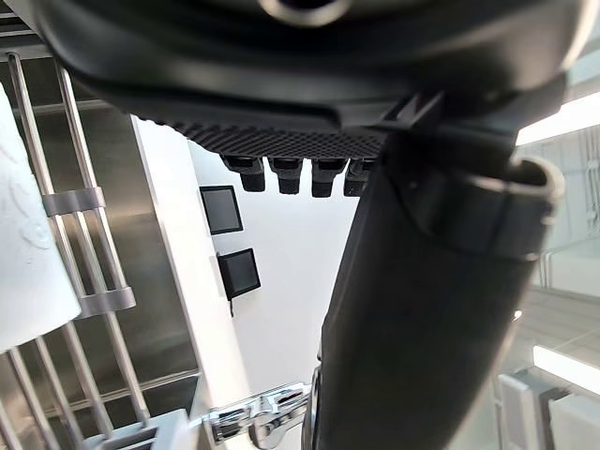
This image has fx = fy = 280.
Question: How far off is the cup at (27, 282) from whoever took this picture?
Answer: 13.0 cm

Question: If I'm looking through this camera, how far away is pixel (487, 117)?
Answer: 4.7 cm

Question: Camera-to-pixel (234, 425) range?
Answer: 37.4 cm

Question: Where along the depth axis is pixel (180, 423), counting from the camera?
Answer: 29.9 cm

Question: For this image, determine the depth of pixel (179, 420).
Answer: 30.4 cm

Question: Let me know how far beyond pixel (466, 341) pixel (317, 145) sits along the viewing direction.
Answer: 2.5 cm

